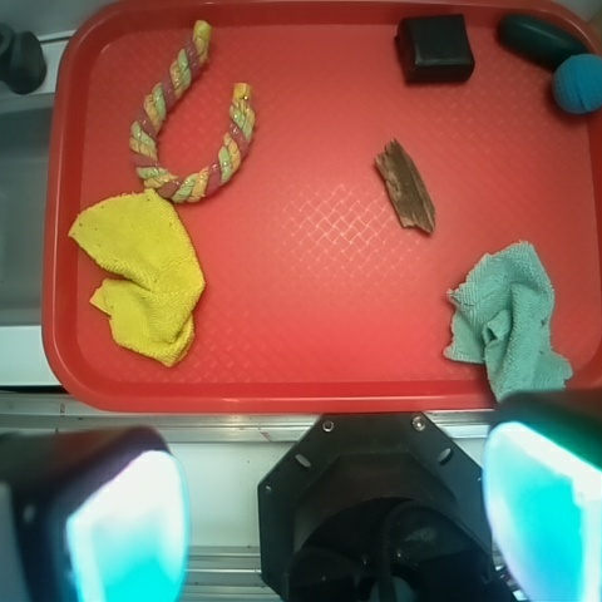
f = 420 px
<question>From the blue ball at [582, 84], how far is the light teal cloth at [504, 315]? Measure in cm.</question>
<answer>17.1 centimeters</answer>
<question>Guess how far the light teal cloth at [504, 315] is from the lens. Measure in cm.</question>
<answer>27.7 centimeters</answer>
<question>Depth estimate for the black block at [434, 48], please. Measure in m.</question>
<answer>0.278 meters</answer>
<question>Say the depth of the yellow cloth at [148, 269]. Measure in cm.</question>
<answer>26.9 centimeters</answer>
